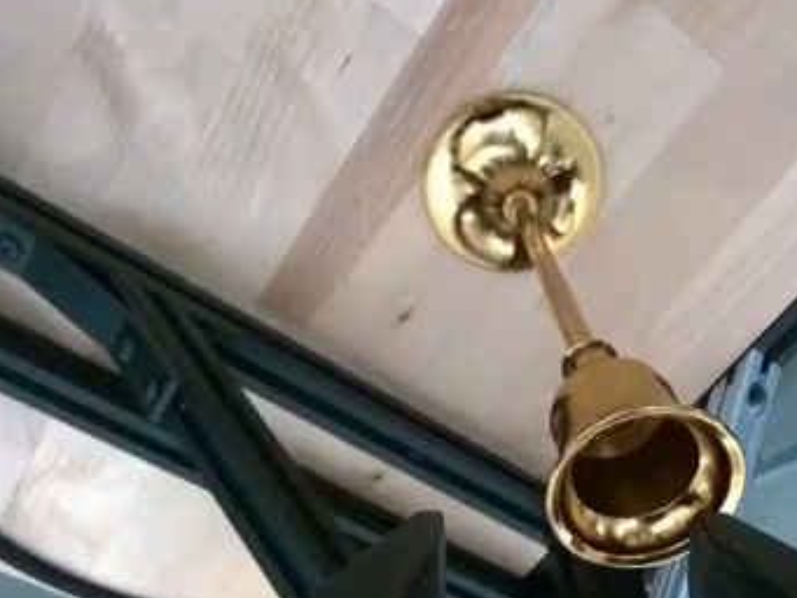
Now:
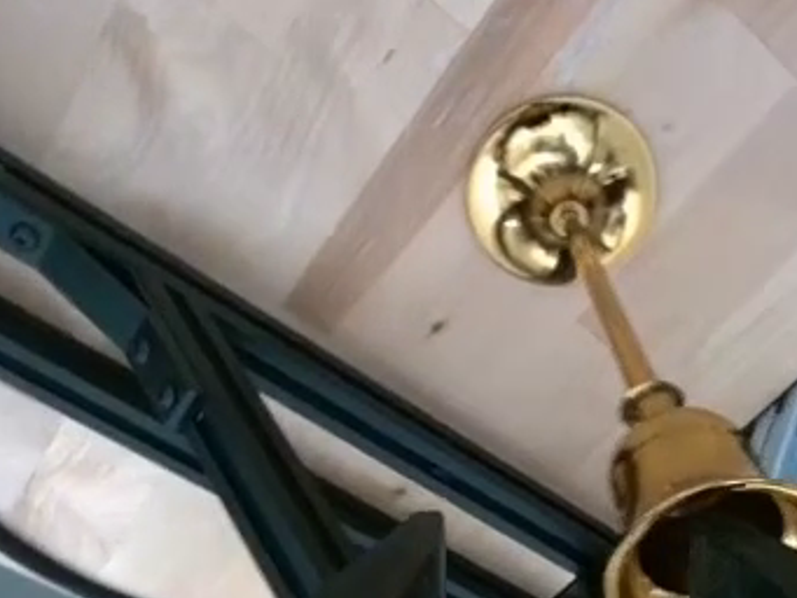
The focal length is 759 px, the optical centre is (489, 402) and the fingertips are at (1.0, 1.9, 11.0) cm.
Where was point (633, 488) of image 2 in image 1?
[566, 427]
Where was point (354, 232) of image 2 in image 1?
[321, 230]
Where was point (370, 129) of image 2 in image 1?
[332, 132]
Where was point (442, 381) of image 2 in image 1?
[412, 369]
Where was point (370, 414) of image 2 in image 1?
[345, 402]
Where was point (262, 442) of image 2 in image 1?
[250, 437]
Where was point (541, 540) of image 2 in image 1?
[513, 516]
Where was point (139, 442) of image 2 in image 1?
[125, 440]
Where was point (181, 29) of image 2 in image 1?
[147, 44]
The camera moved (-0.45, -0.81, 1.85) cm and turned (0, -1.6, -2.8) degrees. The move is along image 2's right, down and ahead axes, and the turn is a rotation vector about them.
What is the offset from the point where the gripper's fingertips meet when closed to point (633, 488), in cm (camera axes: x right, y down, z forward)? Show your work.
Same point in image 1: (566, 427)
Lens distortion: small
Corrected for the turn = (566, 427) rotated by (0, 1.6, 2.8) degrees = (586, 431)
Parallax in y = 431 - 488 = -57 px
Pixels from centre = 431 - 402 = 29 px
Depth = (focal length · move down - pixels from centre · move ahead) / parallax = (759 · (-0.81) - 29 · 1.85) / (-57) = (-614.79 - 53.65) / (-57) = -668.44 / (-57) = 11.7 cm
Right of the camera = (x - centre x) · depth / focal length = (633 - 489) · 11.7 / 759 = 2.2 cm
Down from the camera = (y - centre y) · depth / focal length = (488 - 402) · 11.7 / 759 = 1.3 cm
From the fingertips = (right, down, depth) - fingertips = (2.2, 1.3, 11.7) - (1.0, 1.9, 11.0) = (1.2, -0.6, 0.7) cm
Is that point where the fingertips would close? maybe
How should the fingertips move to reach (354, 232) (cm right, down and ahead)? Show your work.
Same point in image 1: (321, 230)
Lens distortion: small
Corrected for the turn = (321, 230) rotated by (0, 1.6, 2.8) degrees = (352, 224)
Parallax in y = 224 - 232 = -8 px, too small to triangulate
Estimated depth ≈ 28.4 cm
Right of the camera = (x - centre x) · depth / focal length = (354 - 489) · 28.4 / 759 = -5.1 cm
Down from the camera = (y - centre y) · depth / focal length = (232 - 402) · 28.4 / 759 = -6.4 cm
From the fingertips = (right, down, depth) - fingertips = (-5.1, -6.4, 28.4) - (1.0, 1.9, 11.0) = (-6.1, -8.3, 17.4) cm
Is that point where the fingertips would close? no
